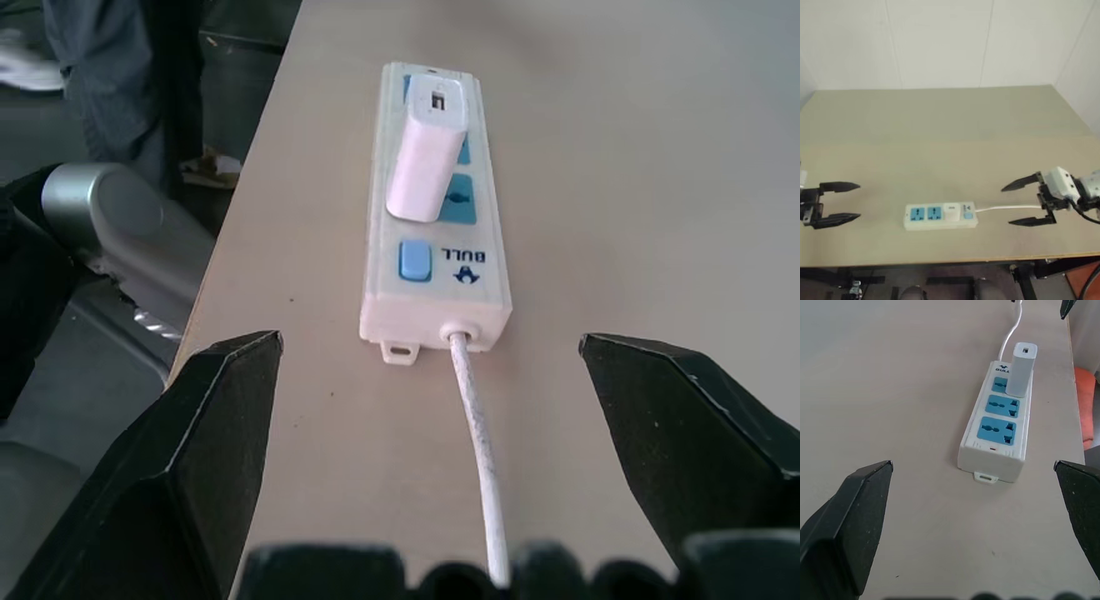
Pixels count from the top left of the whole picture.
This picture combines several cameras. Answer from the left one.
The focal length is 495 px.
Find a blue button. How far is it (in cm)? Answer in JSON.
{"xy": [413, 263], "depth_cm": 18.4}
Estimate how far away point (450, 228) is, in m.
0.201
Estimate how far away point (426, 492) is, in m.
0.175
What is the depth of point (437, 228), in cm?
20.0
